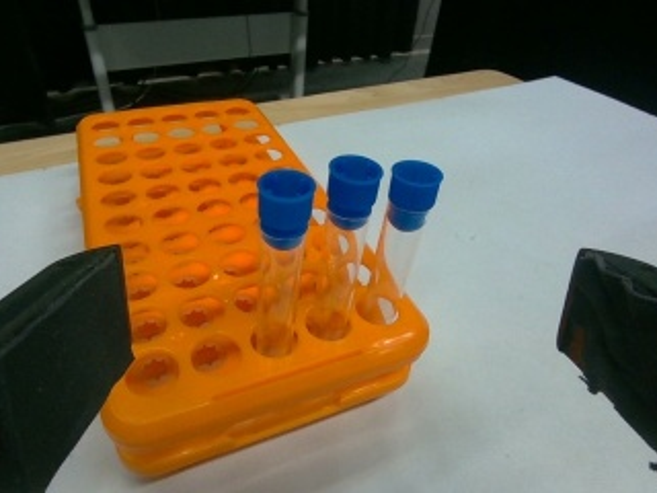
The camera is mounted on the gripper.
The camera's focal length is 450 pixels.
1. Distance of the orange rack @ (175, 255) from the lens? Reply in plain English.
Maybe 198 mm.
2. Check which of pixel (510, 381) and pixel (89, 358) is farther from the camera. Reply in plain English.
pixel (510, 381)
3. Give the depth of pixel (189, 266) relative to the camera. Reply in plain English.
Close to 196 mm.
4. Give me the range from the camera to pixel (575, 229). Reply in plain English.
Maybe 329 mm.
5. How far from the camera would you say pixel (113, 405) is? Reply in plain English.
I'd say 140 mm.
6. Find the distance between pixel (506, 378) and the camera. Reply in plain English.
The camera is 223 mm from pixel (506, 378).
